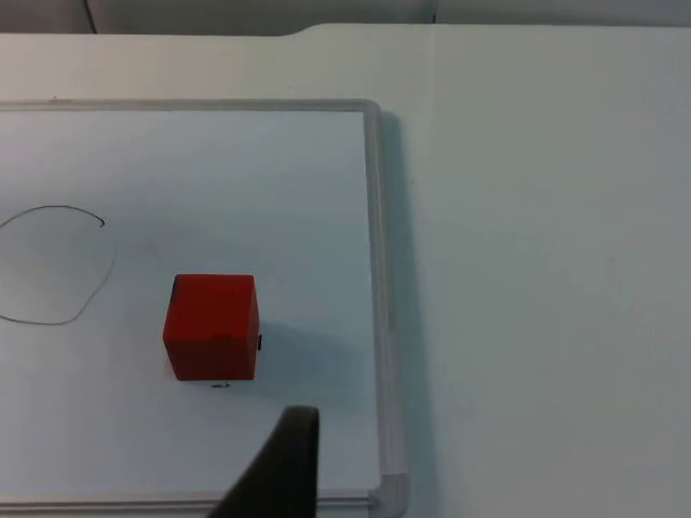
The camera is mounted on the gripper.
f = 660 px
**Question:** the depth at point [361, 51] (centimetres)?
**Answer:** 69.5cm or so.

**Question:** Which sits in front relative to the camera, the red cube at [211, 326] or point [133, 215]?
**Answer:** Pretty sure it's the red cube at [211, 326].

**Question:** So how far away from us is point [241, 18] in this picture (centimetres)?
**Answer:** 77.0cm.

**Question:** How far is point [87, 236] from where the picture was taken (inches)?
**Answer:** Point [87, 236] sits about 20.0in away.

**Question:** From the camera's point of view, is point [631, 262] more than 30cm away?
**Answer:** yes

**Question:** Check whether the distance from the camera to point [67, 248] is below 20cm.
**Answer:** no

